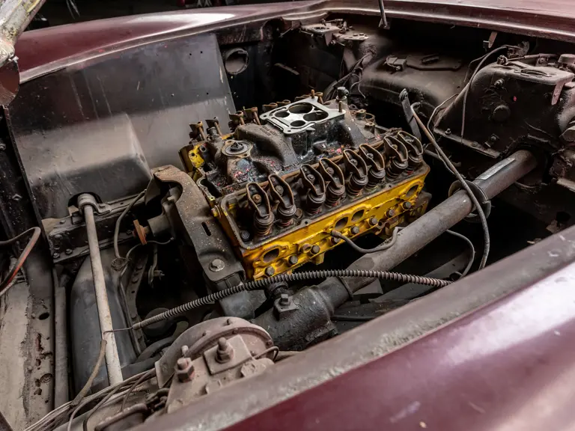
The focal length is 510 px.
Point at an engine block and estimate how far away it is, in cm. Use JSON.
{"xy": [304, 179], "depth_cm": 99.2}
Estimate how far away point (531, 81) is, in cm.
97.6
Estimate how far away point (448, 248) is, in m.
1.305
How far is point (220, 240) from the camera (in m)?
0.976
